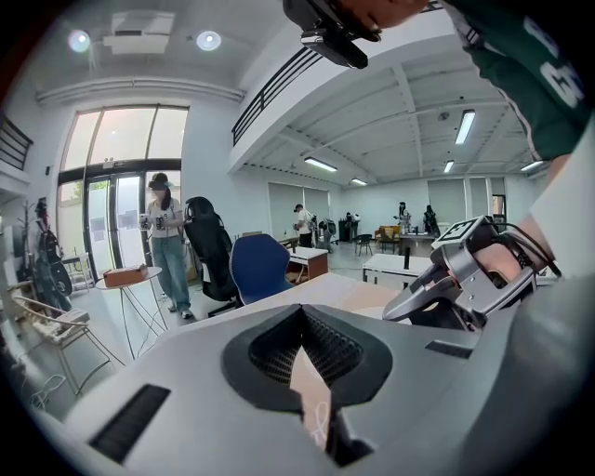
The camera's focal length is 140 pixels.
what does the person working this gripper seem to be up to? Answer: They seem to be using the hand-held gripper to handle something pale and thin at its jaws.
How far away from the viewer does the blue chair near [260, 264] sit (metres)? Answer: 0.93 m.
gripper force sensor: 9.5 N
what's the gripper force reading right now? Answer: The gripper force sensor reads 9.5 N.
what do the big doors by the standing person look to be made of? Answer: They look like glass panels in dark metal frames.
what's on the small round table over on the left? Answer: a brownish box-like object
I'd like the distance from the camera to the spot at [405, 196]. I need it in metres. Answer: 4.28 m.
